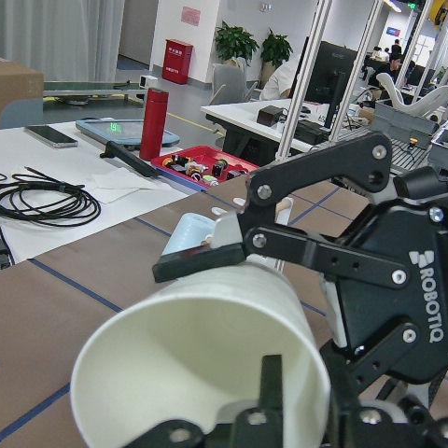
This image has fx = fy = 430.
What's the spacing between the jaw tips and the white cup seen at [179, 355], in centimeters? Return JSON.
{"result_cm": 7.7}
